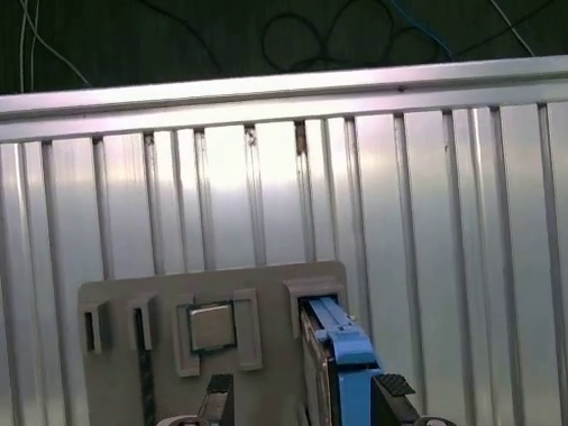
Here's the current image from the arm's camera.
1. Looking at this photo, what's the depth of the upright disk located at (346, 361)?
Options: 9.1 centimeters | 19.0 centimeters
19.0 centimeters
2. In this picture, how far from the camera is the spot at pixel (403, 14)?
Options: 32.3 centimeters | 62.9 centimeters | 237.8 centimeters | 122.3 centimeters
122.3 centimeters
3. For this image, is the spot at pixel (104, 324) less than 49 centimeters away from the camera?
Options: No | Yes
Yes
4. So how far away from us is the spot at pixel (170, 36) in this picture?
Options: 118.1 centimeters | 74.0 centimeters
118.1 centimeters
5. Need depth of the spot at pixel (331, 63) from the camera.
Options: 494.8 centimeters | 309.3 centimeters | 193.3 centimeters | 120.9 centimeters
120.9 centimeters
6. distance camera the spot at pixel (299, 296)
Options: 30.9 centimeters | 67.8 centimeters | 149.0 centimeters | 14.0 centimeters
30.9 centimeters
